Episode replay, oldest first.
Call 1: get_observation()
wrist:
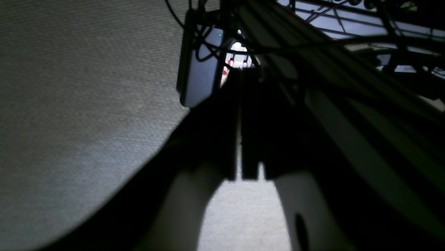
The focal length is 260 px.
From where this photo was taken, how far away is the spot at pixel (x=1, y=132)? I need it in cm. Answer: 70.2 cm.
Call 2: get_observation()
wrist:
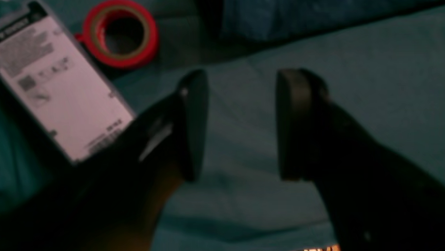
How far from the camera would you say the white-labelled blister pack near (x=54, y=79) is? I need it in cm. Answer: 17.4 cm.
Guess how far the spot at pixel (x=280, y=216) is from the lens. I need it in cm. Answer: 19.9 cm.
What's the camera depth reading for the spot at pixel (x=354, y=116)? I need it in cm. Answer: 20.2 cm.
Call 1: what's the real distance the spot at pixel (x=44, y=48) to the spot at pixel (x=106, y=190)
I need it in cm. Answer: 43.9 cm.
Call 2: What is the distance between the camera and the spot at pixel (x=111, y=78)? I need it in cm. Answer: 19.3 cm.
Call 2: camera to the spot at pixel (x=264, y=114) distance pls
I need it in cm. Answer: 19.9 cm.
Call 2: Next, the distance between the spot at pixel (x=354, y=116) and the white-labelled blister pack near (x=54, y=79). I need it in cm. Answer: 21.8 cm.
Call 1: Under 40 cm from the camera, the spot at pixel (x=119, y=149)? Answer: No.
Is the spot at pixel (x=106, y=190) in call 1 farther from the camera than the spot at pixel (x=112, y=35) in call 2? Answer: Yes.
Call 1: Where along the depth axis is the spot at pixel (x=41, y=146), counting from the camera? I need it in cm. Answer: 73.3 cm.
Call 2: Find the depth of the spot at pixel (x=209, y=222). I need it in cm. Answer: 19.6 cm.
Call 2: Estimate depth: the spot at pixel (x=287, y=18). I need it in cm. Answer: 18.3 cm.
